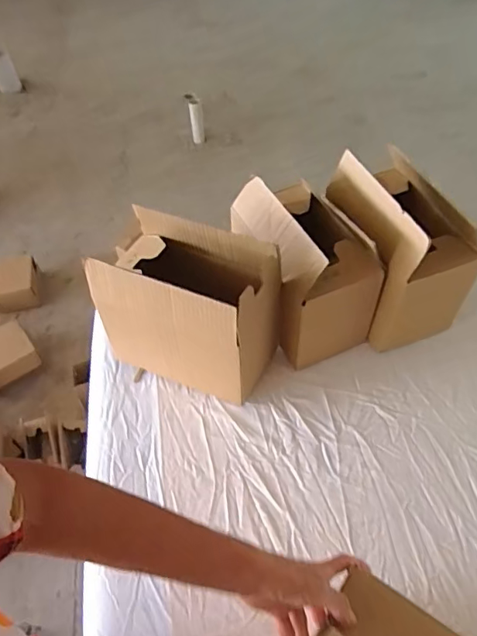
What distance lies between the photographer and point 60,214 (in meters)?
2.09

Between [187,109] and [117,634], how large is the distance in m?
2.44

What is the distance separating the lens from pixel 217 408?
77.1 centimetres

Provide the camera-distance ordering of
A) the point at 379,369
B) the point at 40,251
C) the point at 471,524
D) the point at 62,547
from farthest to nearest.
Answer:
1. the point at 40,251
2. the point at 379,369
3. the point at 471,524
4. the point at 62,547

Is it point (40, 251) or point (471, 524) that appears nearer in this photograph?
point (471, 524)

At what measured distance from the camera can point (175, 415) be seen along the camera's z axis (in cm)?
75.8

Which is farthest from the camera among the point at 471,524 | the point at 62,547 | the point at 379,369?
the point at 379,369

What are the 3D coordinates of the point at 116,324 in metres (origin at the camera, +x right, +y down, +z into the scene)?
(-0.174, 0.013, 0.712)

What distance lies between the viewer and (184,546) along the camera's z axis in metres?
0.38

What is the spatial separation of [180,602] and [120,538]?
28.5 centimetres

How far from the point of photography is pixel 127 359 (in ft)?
2.68

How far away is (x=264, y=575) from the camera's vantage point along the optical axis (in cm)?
39.6

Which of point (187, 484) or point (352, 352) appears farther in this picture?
point (352, 352)

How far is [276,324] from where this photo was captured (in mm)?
778

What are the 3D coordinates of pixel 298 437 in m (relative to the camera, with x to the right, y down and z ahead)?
(0.090, 0.182, 0.733)

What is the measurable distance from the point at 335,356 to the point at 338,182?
27.1 cm

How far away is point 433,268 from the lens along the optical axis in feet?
2.35

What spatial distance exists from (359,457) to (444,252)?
1.034ft

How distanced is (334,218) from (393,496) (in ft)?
1.32

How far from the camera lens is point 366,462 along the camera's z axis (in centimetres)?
70.0

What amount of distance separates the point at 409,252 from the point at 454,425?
0.27m

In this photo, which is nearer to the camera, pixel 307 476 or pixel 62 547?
pixel 62 547

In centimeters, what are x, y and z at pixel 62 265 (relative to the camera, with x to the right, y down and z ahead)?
(-69.6, -19.7, 200.0)
